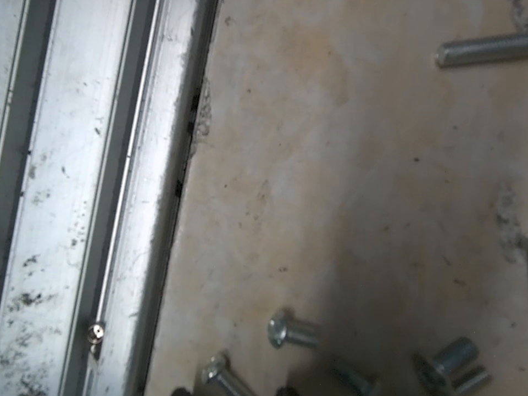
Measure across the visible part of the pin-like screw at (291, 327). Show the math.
True size ~ 1.4 cm
Opposite edges: (267, 327), (318, 328)
Apparent size = sqrt((318 - 267)**2 + (328 - 327)**2) = 51 px
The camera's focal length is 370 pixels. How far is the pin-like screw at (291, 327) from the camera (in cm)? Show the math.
Distance = focal length * true size / apparent size = 370 * 1.4 / 51 = 10.2 cm
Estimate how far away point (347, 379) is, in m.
0.10
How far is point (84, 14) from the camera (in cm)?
10.6
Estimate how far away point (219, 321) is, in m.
0.11
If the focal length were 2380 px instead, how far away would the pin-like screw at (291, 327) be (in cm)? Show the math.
Distance = focal length * true size / apparent size = 2380 * 1.4 / 51 = 65.3 cm
